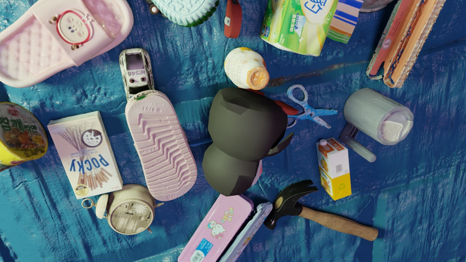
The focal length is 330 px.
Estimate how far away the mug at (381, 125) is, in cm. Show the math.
Edge pixels: (345, 101), (403, 139)
Physical size across the line of sight ≈ 13.6 cm
Size in the image = √((403 − 345)² + (139 − 101)²) = 69 px
Distance from the camera = focal length × physical size ÷ size in the image = 330 × 13.6 ÷ 69 = 65.0 cm
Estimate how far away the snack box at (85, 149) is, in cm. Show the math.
Edge pixels: (72, 116), (98, 194)
Physical size across the line of sight ≈ 14.5 cm
Size in the image = √((98 − 72)² + (194 − 116)²) = 82 px
Distance from the camera = focal length × physical size ÷ size in the image = 330 × 14.5 ÷ 82 = 58.4 cm
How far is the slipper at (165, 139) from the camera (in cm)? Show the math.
Edge pixels: (144, 90), (179, 197)
Physical size across the line of sight ≈ 19.7 cm
Size in the image = √((179 − 144)² + (197 − 90)²) = 113 px
Distance from the camera = focal length × physical size ÷ size in the image = 330 × 19.7 ÷ 113 = 57.5 cm
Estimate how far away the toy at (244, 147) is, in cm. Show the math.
Edge pixels: (235, 87), (235, 195)
Physical size across the line of sight ≈ 18.2 cm
Size in the image = 195 − 87 = 108 px
Distance from the camera = focal length × physical size ÷ size in the image = 330 × 18.2 ÷ 108 = 55.6 cm
